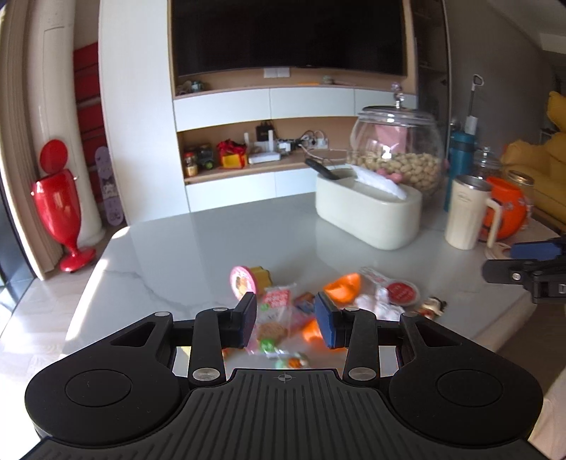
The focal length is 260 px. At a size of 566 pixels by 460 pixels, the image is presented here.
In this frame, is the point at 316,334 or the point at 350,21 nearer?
the point at 316,334

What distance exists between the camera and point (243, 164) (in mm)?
1640

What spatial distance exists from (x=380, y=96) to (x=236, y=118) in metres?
1.028

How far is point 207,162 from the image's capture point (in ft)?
5.286

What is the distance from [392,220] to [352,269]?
4.75 inches

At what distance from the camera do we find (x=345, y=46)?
142.5cm

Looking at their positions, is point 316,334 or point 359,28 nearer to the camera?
point 316,334

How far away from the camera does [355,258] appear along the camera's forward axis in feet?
1.519

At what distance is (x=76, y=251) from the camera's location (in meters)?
1.131

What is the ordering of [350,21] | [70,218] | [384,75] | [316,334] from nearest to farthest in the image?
[316,334]
[70,218]
[350,21]
[384,75]

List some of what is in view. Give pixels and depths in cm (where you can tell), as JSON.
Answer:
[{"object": "red-lidded sauce cup", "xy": [401, 293], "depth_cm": 34.5}, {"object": "clear snack packet", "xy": [274, 311]}, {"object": "pink-lidded yellow cup", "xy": [246, 281]}]

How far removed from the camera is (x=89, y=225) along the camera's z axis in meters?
1.306

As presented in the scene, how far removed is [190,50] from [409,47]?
154.5 cm

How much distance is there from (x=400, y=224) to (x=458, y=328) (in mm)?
227

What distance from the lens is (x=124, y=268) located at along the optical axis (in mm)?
474

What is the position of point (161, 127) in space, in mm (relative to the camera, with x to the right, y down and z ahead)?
(-701, -600, 1302)

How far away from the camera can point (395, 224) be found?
461mm

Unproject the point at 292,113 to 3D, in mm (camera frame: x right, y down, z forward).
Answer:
(46, -742, 1518)
